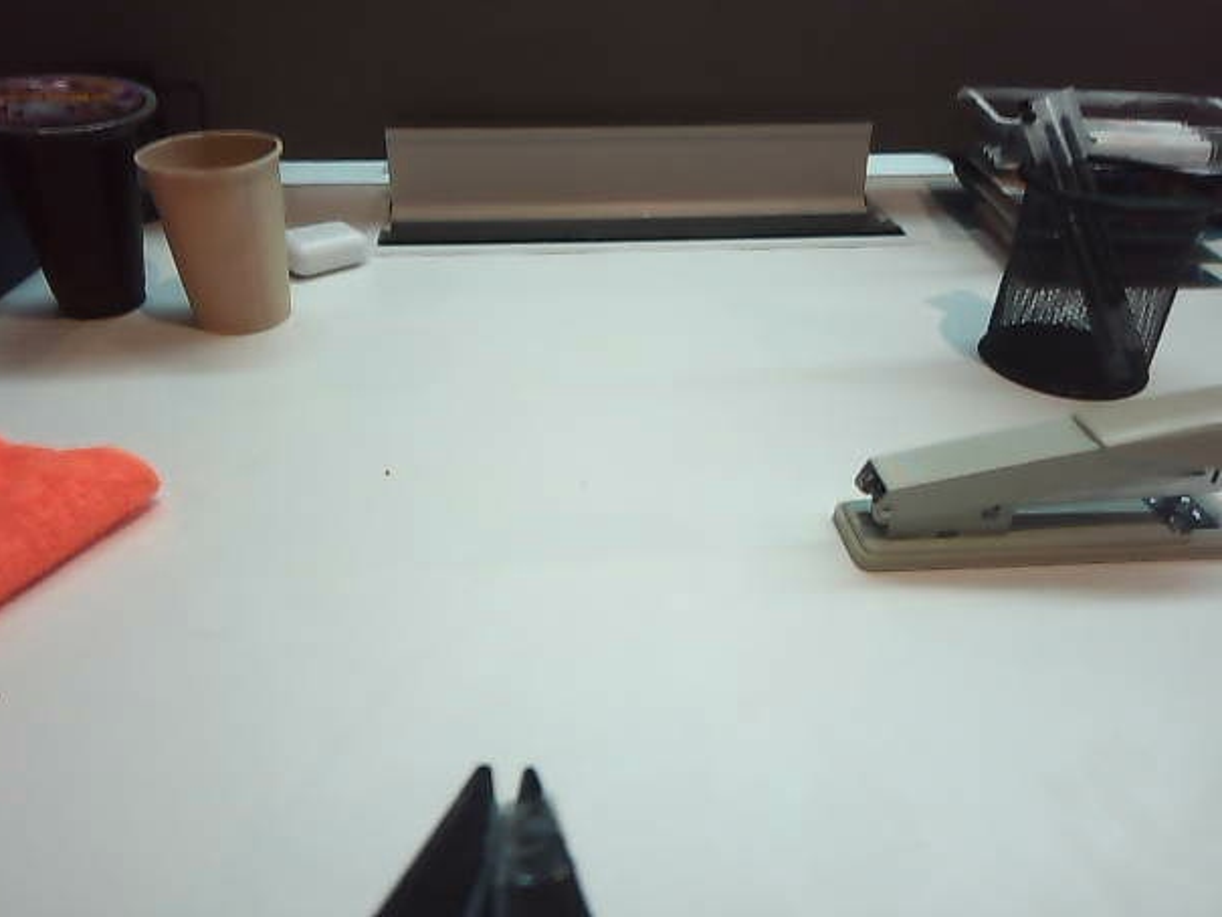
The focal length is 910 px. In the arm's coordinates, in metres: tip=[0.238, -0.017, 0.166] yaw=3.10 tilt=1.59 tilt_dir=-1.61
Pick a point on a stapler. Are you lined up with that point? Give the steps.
Stapler: at (1111, 483)
Spot straight below the gripper: below the image
Offset right in the image ~ 0.195 m
Offset up in the image ~ 0.228 m
Image right, in the arm's axes = (cos(yaw), sin(yaw)) = (cos(3.10), sin(3.10)) = (-0.999, 0.042)
Image up, in the arm's axes = (-sin(yaw), cos(yaw)) = (-0.042, -0.999)
Move = offset right * image right + offset up * image up = 0.195 * (-0.999, 0.042) + 0.228 * (-0.042, -0.999) = (-0.204, -0.220) m
Target = tip + move = (0.238, -0.017) + (-0.204, -0.220) = (0.034, -0.237) m
Length of the move = sqrt((-0.204)**2 + (-0.220)**2) = 0.300 m
Lined up (within 0.02 m)? 0.300 >= 0.02, so no
